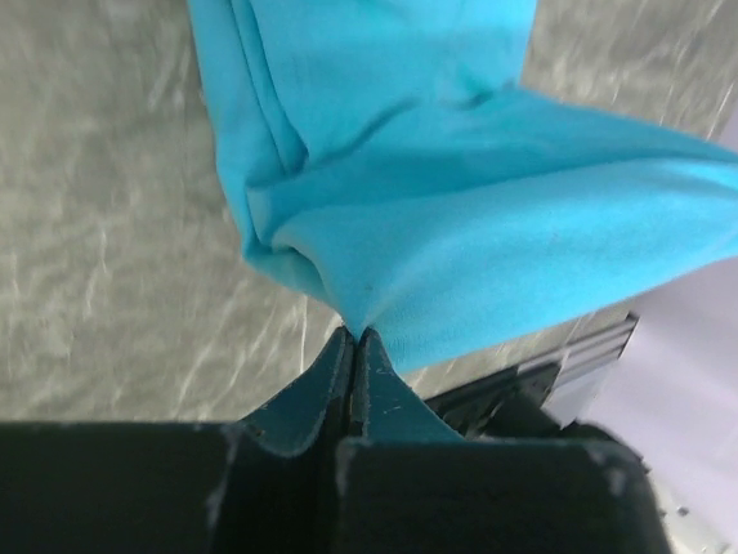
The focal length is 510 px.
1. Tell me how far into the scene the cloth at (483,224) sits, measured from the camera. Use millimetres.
Depth: 167 millimetres.
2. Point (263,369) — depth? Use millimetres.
About 322 millimetres.
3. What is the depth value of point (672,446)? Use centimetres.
I'd say 69.2 centimetres.
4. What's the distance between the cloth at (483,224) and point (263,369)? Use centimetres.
I'd say 20.2 centimetres.
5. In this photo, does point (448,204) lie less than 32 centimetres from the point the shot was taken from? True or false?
True
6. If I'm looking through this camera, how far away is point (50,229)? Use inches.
Estimated at 8.2 inches.
